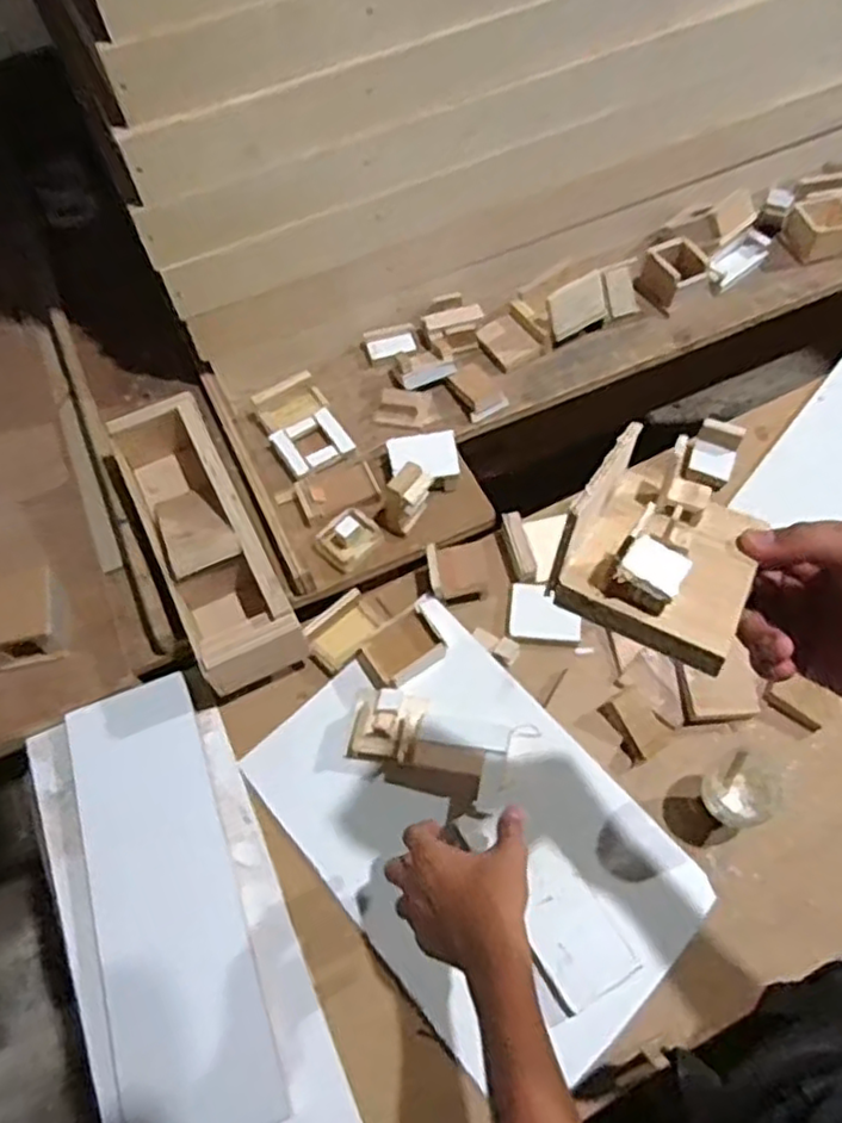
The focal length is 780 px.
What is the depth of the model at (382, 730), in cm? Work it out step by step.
Edge pixels: (396, 689), (379, 762)
True size ≈ 7.6 cm
Size in the image = √((396 − 379)² + (762 − 689)²) = 75 px
Depth = focal length × true size / size in the image = 780 × 7.6 / 75 = 79.0 cm
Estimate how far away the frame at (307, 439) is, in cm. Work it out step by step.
Edge pixels: (280, 460), (344, 428)
True size ≈ 8.6 cm
Size in the image = √((344 − 280)² + (460 − 428)²) = 72 px
Depth = focal length × true size / size in the image = 780 × 8.6 / 72 = 93.2 cm
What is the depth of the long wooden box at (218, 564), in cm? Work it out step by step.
Edge pixels: (149, 406), (263, 682)
True size ≈ 31.7 cm
Size in the image = √((263 − 149)² + (682 − 406)²) = 299 px
Depth = focal length × true size / size in the image = 780 × 31.7 / 299 = 82.7 cm
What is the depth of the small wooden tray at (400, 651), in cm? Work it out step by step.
Edge pixels: (366, 673), (430, 628)
True size ≈ 8.0 cm
Size in the image = √((430 − 366)² + (673 − 628)²) = 78 px
Depth = focal length × true size / size in the image = 780 × 8.0 / 78 = 80.0 cm
